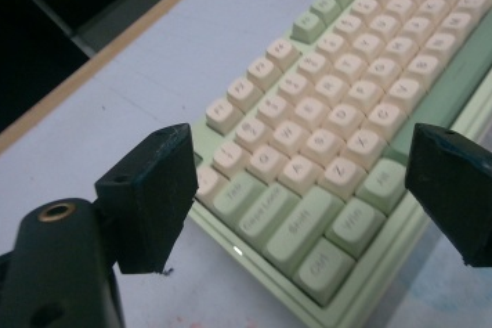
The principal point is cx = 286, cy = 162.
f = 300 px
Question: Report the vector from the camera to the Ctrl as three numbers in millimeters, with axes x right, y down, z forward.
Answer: (17, 41, 120)

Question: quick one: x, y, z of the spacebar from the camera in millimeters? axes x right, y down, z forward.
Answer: (75, -27, 144)

